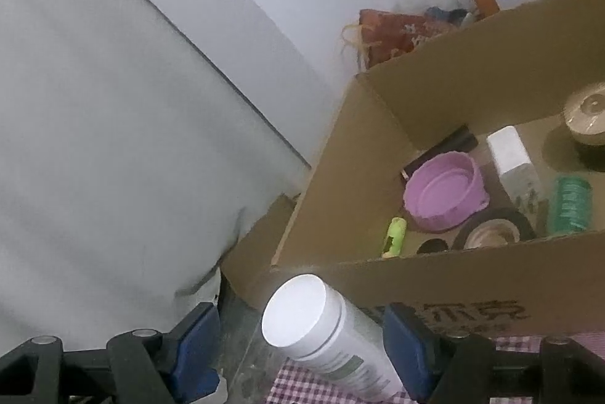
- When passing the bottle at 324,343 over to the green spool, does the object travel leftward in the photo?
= no
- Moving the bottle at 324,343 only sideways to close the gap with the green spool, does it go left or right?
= right
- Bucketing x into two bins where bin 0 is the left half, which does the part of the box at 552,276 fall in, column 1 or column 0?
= column 1
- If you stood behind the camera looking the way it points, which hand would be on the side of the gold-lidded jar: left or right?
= right
